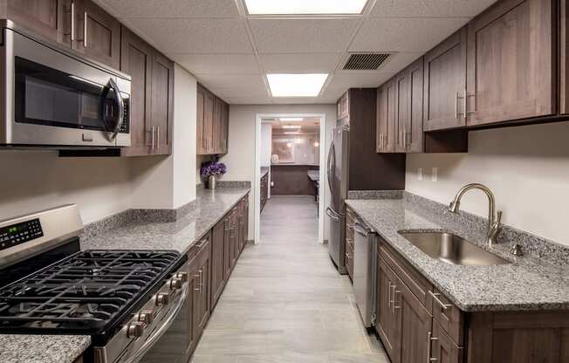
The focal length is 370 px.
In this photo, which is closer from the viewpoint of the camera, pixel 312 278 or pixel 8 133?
pixel 8 133

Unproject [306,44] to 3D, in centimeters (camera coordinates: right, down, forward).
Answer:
(15, -94, 253)

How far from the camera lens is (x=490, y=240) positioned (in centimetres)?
219

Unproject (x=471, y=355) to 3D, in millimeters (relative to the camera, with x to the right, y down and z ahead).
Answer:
(713, 663, 1404)

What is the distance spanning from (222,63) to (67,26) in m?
1.55

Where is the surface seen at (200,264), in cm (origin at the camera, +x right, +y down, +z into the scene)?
(-60, 59, 261)

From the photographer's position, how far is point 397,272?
2242 mm

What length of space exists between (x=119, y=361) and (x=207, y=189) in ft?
13.6

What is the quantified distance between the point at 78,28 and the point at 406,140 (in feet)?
8.42

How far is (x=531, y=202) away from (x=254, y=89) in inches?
122

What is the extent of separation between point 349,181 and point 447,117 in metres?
2.03

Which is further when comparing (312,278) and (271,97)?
(271,97)

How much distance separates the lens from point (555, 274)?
5.42 feet

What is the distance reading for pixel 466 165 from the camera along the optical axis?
9.17 ft

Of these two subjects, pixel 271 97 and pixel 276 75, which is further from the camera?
pixel 271 97

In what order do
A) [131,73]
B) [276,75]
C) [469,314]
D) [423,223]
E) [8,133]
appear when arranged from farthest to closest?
1. [276,75]
2. [423,223]
3. [131,73]
4. [469,314]
5. [8,133]

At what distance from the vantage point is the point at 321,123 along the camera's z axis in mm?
5602

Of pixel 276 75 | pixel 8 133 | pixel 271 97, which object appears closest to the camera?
pixel 8 133

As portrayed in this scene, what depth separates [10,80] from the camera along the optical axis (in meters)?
1.14

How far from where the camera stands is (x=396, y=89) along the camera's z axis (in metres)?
3.56

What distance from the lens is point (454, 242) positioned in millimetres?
2523

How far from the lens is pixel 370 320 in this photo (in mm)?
2887

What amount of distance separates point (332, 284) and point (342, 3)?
2935 millimetres
